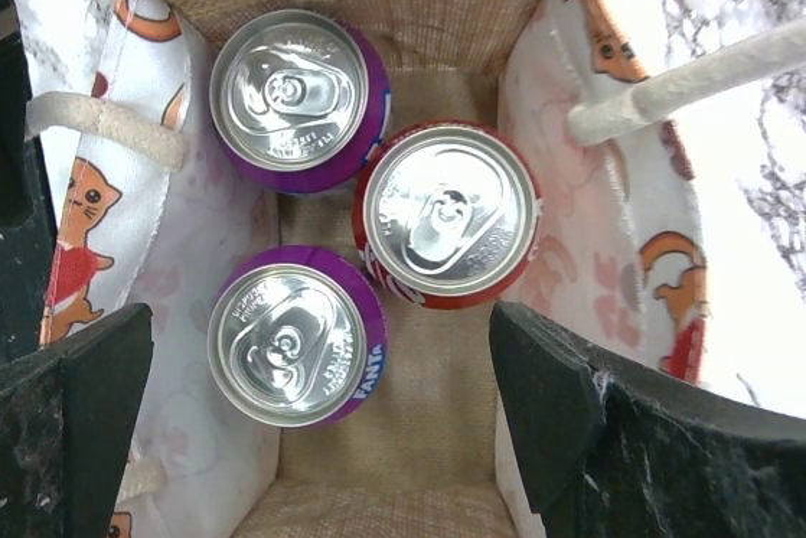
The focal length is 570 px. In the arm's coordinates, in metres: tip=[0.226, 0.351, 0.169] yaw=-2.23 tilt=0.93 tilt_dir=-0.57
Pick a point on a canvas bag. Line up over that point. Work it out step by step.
Canvas bag: at (496, 23)
Where the gripper would land: (338, 303)
Offset right in the picture ≈ 0.054 m
Offset up in the picture ≈ 0.095 m
Picture right, in the arm's axes = (cos(yaw), sin(yaw)) = (cos(-2.23), sin(-2.23)) = (-0.612, -0.790)
Picture up, in the arm's axes = (-sin(yaw), cos(yaw)) = (0.790, -0.612)
Move = offset right × picture right + offset up × picture up = 0.054 × (-0.612, -0.790) + 0.095 × (0.790, -0.612) = (0.042, -0.101) m
New position = tip + move = (0.226, 0.351) + (0.042, -0.101) = (0.268, 0.250) m
Distance to move = √(0.042² + (-0.101)²) = 0.109 m
Lined up before the move (within 0.02 m)? 0.109 ≥ 0.02, so no
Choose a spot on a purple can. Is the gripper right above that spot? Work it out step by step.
Purple can: at (297, 322)
Where the gripper would land: (338, 303)
Offset right in the picture ≈ -0.014 m
Offset up in the picture ≈ -0.005 m
Picture right, in the arm's axes = (cos(yaw), sin(yaw)) = (cos(-2.23), sin(-2.23)) = (-0.612, -0.790)
Picture up, in the arm's axes = (-sin(yaw), cos(yaw)) = (0.790, -0.612)
Move = offset right × picture right + offset up × picture up = -0.014 × (-0.612, -0.790) + (-0.005) × (0.790, -0.612) = (0.005, 0.014) m
New position = tip + move = (0.226, 0.351) + (0.005, 0.014) = (0.231, 0.365) m
Distance to move = √(0.005² + 0.014²) = 0.015 m
Lined up (within 0.02 m)? 0.015 < 0.02, so yes
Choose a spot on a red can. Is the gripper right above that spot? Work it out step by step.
Red can: at (449, 206)
Where the gripper would land: (338, 303)
Offset right in the picture ≈ 0.036 m
Offset up in the picture ≈ 0.030 m
Picture right, in the arm's axes = (cos(yaw), sin(yaw)) = (cos(-2.23), sin(-2.23)) = (-0.612, -0.790)
Picture up, in the arm's axes = (-sin(yaw), cos(yaw)) = (0.790, -0.612)
Move = offset right × picture right + offset up × picture up = 0.036 × (-0.612, -0.790) + 0.030 × (0.790, -0.612) = (0.002, -0.047) m
New position = tip + move = (0.226, 0.351) + (0.002, -0.047) = (0.228, 0.304) m
Distance to move = √(0.002² + (-0.047)²) = 0.047 m
Lined up (within 0.02 m)? 0.047 ≥ 0.02, so no
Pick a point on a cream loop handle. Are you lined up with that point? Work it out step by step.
Cream loop handle: at (775, 51)
Where the gripper would land: (338, 303)
Offset right in the picture ≈ 0.095 m
Offset up in the picture ≈ 0.054 m
Picture right, in the arm's axes = (cos(yaw), sin(yaw)) = (cos(-2.23), sin(-2.23)) = (-0.612, -0.790)
Picture up, in the arm's axes = (-sin(yaw), cos(yaw)) = (0.790, -0.612)
Move = offset right × picture right + offset up × picture up = 0.095 × (-0.612, -0.790) + 0.054 × (0.790, -0.612) = (-0.015, -0.108) m
New position = tip + move = (0.226, 0.351) + (-0.015, -0.108) = (0.211, 0.243) m
Distance to move = √((-0.015)² + (-0.108)²) = 0.109 m
Lined up (within 0.02 m)? 0.109 ≥ 0.02, so no
